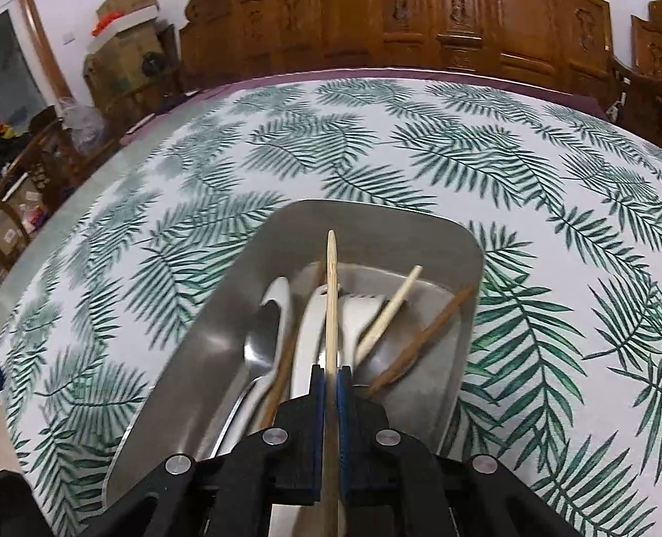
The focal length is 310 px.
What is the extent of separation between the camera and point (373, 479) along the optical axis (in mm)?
64

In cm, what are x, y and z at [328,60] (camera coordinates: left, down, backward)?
(1.0, -90.3, -112.1)

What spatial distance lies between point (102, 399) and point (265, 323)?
0.517 ft

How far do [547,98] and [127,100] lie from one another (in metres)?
1.94

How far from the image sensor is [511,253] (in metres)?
0.20

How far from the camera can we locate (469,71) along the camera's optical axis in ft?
2.93

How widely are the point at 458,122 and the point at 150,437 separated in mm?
440

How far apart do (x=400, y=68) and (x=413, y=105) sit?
784mm

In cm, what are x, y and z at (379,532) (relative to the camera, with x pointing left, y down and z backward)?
(-2.2, 11.7, -10.0)

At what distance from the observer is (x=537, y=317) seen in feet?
0.53

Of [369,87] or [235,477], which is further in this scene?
[369,87]

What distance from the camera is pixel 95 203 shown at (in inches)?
17.54

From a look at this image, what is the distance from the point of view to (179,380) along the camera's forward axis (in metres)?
0.13

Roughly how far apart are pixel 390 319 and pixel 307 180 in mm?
195

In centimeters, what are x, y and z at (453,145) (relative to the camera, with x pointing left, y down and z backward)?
(-13.6, -14.2, -31.1)

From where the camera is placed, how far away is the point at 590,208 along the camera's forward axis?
215 mm

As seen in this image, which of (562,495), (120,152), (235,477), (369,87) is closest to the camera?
(235,477)

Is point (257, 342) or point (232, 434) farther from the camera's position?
point (257, 342)

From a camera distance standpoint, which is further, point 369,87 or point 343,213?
point 369,87

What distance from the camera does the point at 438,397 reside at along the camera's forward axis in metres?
0.14

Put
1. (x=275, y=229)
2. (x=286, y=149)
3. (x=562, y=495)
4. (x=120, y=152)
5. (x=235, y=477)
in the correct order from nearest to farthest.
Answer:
(x=235, y=477) → (x=562, y=495) → (x=275, y=229) → (x=286, y=149) → (x=120, y=152)

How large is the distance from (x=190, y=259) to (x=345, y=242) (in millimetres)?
150

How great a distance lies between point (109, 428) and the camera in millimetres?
161
